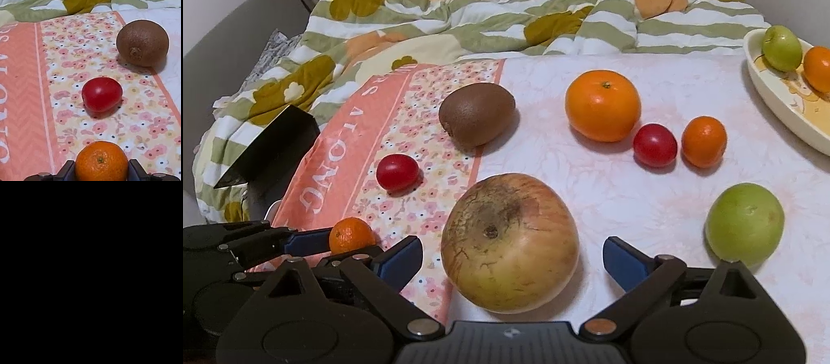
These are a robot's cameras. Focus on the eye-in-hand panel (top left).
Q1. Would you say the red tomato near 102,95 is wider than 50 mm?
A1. No.

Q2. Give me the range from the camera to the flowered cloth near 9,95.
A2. The flowered cloth near 9,95 appears at a camera distance of 207 mm.

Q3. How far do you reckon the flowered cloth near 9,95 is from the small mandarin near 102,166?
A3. The segment joining the flowered cloth near 9,95 and the small mandarin near 102,166 has a length of 122 mm.

